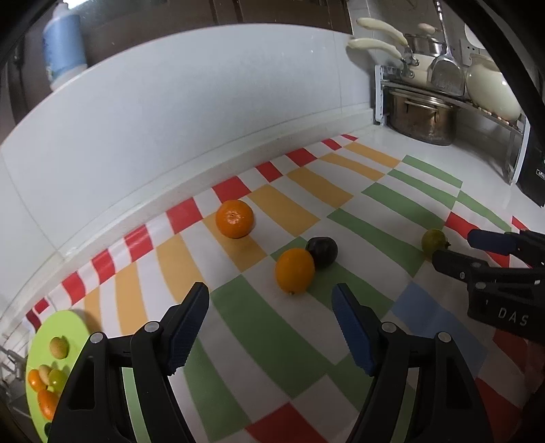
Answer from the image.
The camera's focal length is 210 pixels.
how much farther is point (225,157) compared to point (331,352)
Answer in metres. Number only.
0.163

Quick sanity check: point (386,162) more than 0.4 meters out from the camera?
no

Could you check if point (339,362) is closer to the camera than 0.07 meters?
no

